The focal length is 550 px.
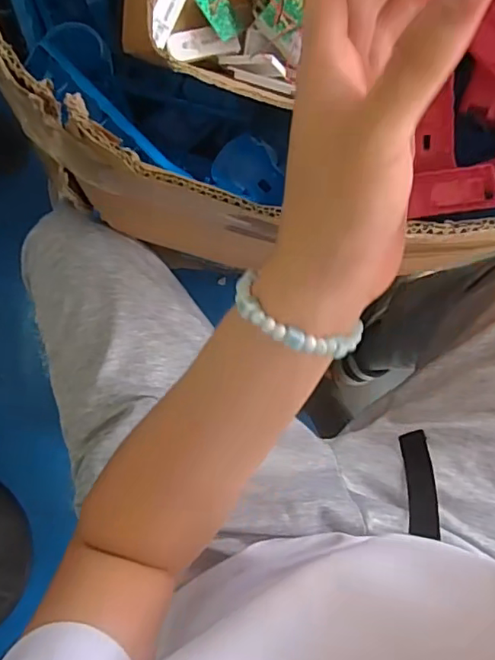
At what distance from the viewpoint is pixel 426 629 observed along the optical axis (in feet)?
0.991

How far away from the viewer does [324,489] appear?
1.509ft

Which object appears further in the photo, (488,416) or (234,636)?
(488,416)

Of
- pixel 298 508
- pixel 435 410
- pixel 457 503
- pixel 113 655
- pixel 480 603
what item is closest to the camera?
pixel 113 655

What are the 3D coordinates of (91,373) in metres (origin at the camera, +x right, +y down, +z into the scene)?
(-0.138, 0.039, 0.483)

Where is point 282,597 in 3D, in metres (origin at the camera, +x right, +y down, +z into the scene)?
(0.020, 0.151, 0.307)

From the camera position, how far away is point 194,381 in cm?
28.6

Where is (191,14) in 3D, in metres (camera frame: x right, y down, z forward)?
(-0.041, -0.232, 0.404)

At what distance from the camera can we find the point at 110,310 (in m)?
0.496

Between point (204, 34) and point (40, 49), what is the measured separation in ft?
0.392

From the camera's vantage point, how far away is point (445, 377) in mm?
569

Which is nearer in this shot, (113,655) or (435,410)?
(113,655)

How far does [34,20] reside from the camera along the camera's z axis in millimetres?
436

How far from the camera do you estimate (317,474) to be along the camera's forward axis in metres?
0.479

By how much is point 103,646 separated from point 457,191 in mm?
493

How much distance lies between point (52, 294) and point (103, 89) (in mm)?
187

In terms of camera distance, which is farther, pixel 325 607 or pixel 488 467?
pixel 488 467

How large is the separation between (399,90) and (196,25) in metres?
0.283

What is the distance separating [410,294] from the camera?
86.5 centimetres

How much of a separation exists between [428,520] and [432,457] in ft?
0.235

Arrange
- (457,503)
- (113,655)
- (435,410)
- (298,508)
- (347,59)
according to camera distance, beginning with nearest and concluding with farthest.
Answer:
(347,59)
(113,655)
(298,508)
(457,503)
(435,410)

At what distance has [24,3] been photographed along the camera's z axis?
1.408 feet

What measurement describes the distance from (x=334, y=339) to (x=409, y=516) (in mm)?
280
